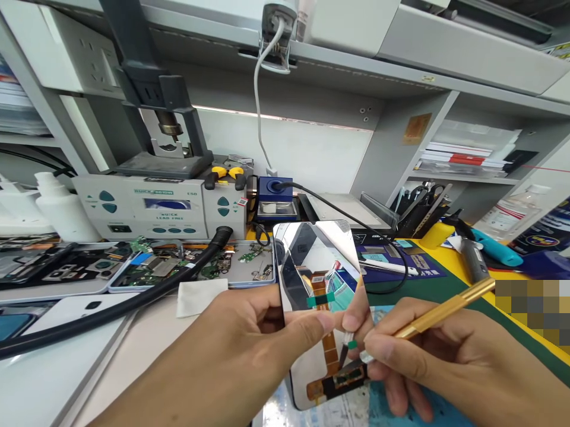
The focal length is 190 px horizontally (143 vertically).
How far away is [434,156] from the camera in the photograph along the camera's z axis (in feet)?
1.06

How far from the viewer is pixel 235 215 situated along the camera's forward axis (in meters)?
0.28

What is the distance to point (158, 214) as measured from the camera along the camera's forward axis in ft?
0.88

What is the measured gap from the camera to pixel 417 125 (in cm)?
31.6

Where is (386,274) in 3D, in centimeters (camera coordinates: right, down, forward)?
(15.5, 12.4, 27.5)

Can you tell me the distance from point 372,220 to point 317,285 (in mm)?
252

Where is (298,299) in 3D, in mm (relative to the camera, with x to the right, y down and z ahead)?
(12, 89, 147)

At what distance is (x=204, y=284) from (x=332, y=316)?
0.496 feet

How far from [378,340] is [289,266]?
85mm

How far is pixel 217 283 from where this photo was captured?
22.9 centimetres

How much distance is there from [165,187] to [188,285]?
0.513 feet

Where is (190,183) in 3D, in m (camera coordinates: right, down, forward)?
(-0.118, -0.050, 0.254)

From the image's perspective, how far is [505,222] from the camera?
14.99 inches

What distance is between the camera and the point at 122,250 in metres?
0.29

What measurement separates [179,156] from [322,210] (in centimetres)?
26.0

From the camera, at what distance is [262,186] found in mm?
389

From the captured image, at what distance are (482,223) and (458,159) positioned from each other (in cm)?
25.2

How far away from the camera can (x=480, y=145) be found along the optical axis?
0.33m
